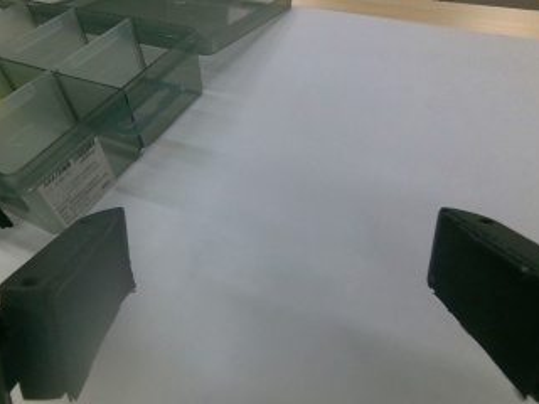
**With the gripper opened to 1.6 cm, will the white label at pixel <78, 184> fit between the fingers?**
no

